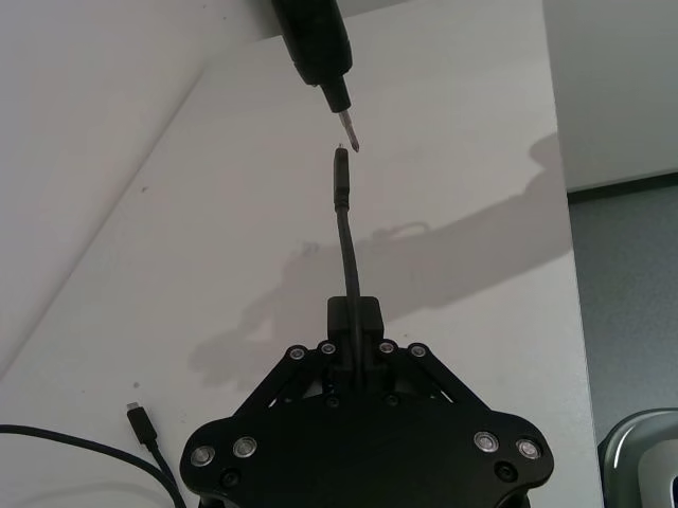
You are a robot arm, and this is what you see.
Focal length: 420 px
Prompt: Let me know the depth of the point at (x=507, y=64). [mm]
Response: 454 millimeters

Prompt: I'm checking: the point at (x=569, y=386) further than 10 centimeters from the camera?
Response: yep

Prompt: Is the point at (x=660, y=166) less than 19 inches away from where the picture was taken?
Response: nope

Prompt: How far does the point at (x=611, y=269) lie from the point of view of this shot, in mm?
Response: 1007 millimeters

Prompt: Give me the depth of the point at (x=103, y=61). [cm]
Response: 51.9 centimeters

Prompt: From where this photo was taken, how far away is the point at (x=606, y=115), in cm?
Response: 95.0 centimeters

